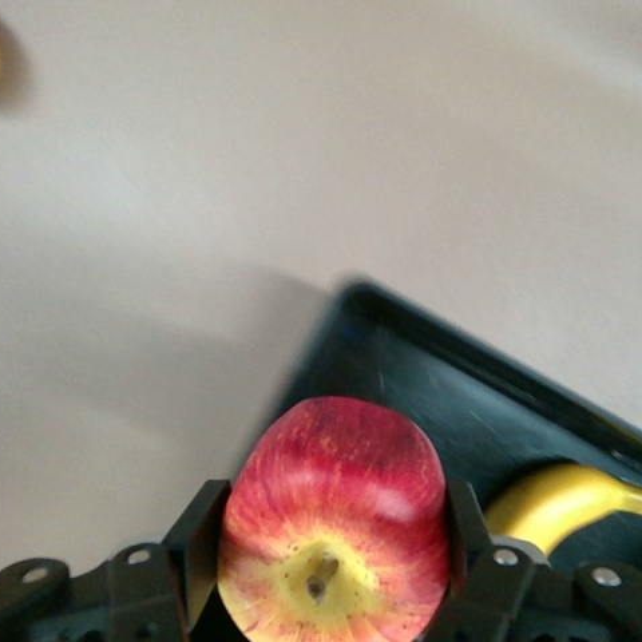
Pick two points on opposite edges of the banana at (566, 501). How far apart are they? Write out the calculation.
Physical size ≈ 4.2 cm
Edge pixels: (553, 466), (577, 530)
Apparent size = √((577 − 553)² + (530 − 466)²) = 68 px
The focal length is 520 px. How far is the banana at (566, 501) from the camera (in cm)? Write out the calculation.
Distance = focal length × physical size ÷ apparent size = 520 × 4.2 ÷ 68 = 32.1 cm
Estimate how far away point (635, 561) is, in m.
0.362
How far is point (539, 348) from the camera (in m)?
0.358
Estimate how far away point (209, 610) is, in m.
0.338
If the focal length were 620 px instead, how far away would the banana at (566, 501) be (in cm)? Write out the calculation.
Distance = focal length × physical size ÷ apparent size = 620 × 4.2 ÷ 68 = 38.3 cm
